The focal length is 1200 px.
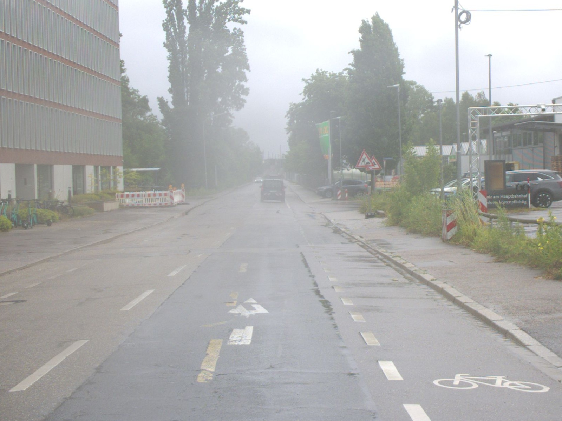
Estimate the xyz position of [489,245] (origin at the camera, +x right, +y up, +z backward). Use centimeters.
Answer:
(444, -73, -2563)

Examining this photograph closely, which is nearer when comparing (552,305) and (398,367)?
(398,367)

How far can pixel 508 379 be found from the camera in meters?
9.50

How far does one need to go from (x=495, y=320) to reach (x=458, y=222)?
54.7 feet

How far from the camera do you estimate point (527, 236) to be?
74.3 ft

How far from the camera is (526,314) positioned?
13.9m

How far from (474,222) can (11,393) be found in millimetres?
22601

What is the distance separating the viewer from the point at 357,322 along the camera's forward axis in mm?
12878

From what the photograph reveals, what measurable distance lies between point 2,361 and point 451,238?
68.6 feet

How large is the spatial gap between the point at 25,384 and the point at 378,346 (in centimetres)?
364

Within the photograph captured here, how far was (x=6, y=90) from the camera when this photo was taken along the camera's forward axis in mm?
69022

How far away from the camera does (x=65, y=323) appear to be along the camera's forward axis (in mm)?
12910

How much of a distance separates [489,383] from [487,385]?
0.13ft

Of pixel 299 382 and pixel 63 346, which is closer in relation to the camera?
pixel 299 382

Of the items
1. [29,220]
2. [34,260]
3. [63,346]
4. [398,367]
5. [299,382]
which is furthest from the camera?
[29,220]

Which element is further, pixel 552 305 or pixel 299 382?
pixel 552 305

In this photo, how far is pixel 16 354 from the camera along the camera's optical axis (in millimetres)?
10685

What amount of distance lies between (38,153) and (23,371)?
6826cm

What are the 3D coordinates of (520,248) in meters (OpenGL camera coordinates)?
(4.38, -0.69, -22.02)

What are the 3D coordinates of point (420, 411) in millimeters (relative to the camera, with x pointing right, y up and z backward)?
(946, -1353, -8135)

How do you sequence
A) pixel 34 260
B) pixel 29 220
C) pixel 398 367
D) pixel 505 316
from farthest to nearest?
pixel 29 220 > pixel 34 260 > pixel 505 316 > pixel 398 367

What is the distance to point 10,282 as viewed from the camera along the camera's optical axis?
20378mm

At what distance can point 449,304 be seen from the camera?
52.3 feet
